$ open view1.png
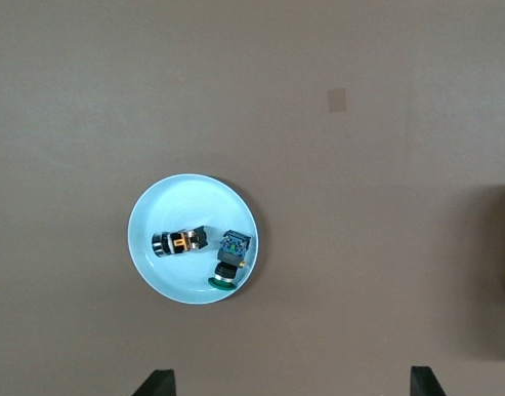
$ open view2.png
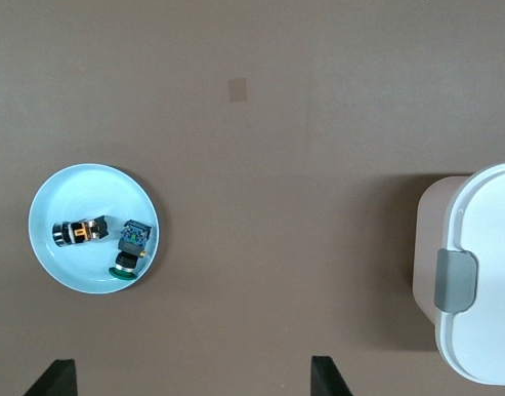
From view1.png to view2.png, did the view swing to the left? no
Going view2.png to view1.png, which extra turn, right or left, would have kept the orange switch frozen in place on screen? right
